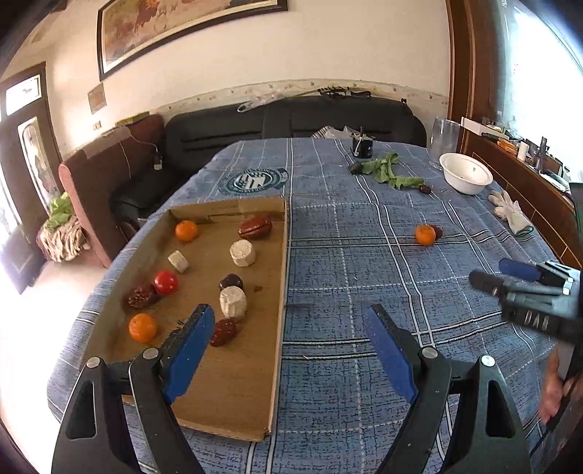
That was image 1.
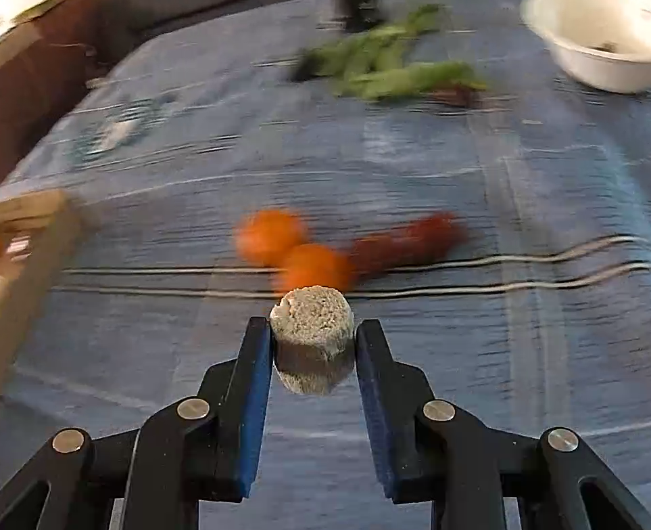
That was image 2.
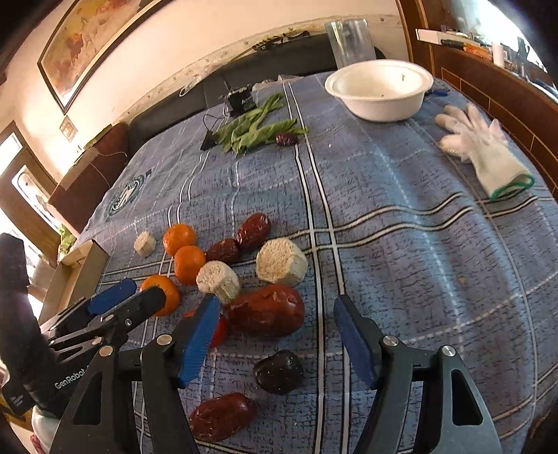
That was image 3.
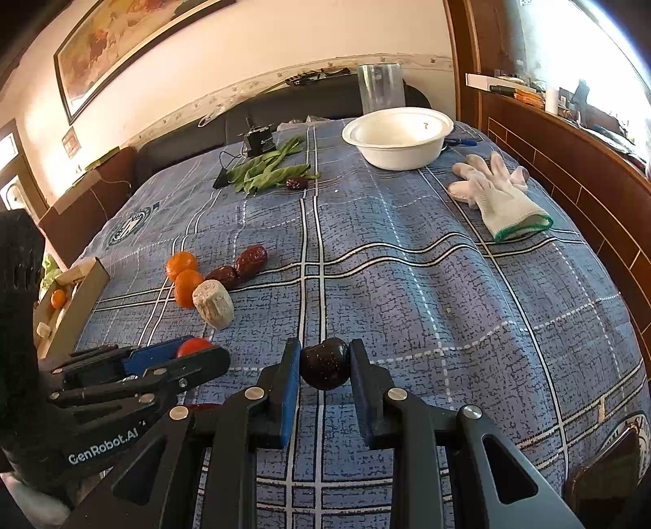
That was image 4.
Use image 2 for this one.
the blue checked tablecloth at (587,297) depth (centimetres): 16.2
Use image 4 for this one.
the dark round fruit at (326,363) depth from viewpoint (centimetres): 11.1
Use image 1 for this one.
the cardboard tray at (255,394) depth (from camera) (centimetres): 15.9
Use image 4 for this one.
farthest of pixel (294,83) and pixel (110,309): pixel (294,83)
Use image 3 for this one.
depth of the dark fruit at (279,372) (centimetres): 9.5
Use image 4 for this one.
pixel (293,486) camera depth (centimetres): 9.4
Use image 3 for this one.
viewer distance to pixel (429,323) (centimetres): 9.2
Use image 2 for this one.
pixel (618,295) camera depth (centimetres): 15.5
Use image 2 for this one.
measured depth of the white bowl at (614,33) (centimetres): 25.7
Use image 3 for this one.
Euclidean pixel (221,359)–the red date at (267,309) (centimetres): 5.5
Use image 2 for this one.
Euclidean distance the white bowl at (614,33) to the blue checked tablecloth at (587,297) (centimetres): 27.1
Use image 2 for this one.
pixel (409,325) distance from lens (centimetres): 18.4
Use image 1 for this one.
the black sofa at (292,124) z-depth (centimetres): 123.7
